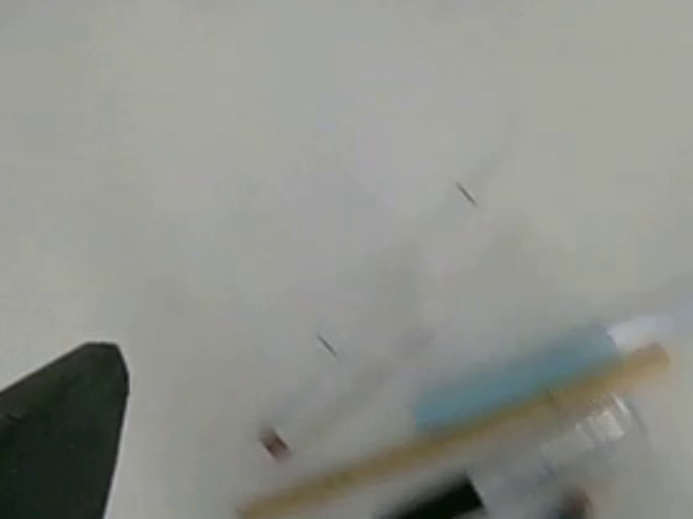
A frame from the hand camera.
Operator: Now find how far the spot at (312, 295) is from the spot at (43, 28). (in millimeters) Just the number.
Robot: 190
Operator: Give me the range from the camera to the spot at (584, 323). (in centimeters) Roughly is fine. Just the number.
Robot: 33
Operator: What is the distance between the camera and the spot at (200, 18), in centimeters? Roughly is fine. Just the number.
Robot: 42
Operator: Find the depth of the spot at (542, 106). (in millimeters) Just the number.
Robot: 363
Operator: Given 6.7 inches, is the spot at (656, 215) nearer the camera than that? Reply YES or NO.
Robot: NO.
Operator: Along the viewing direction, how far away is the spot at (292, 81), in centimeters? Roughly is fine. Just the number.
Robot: 40
